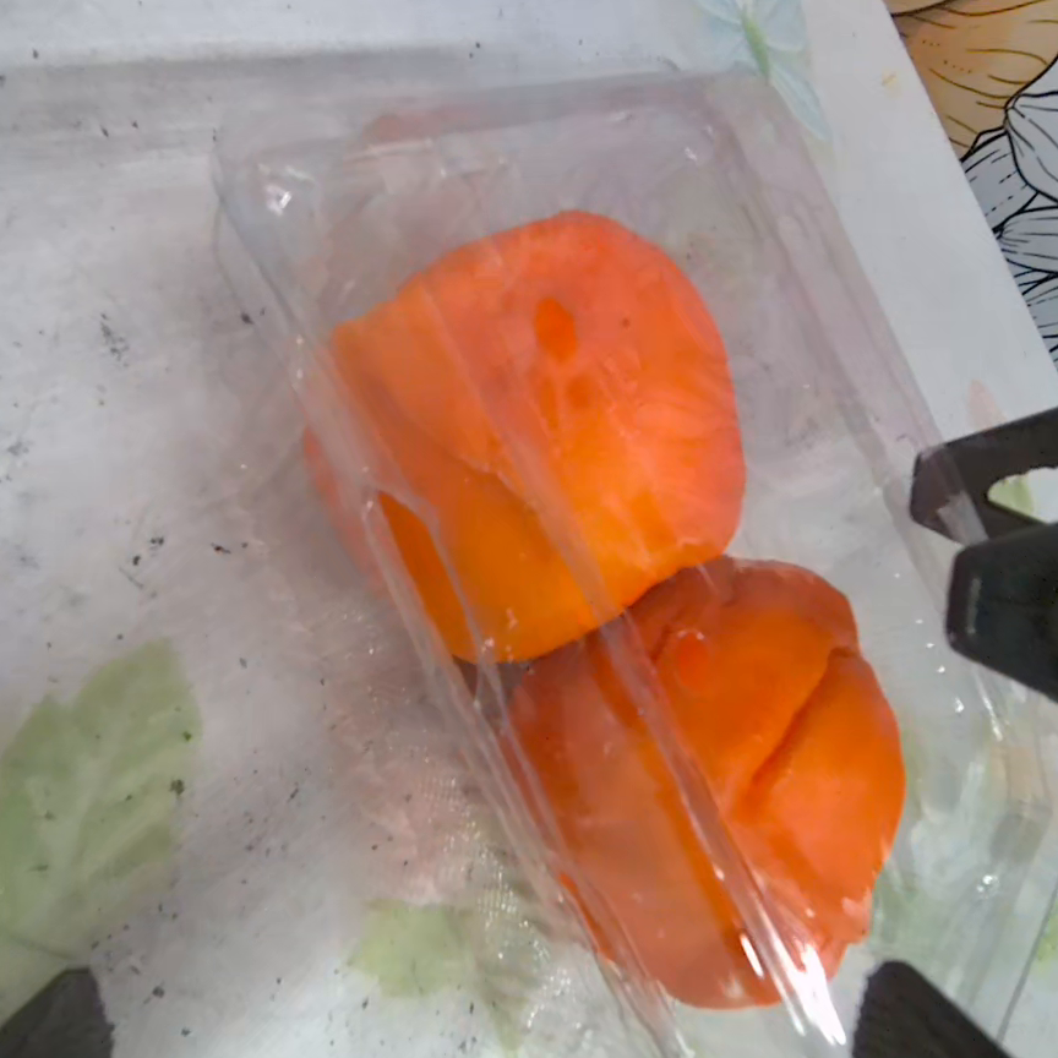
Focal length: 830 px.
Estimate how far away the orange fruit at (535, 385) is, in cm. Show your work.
True size ≈ 6.4 cm
Edge pixels: (481, 240), (620, 611)
Size in the image = √((620 - 481)² + (611 - 240)²) = 396 px
Distance from the camera = focal length × true size / size in the image = 830 × 6.4 / 396 = 13.4 cm
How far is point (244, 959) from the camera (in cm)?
13.6
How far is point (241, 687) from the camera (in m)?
0.147
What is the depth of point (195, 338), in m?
0.158
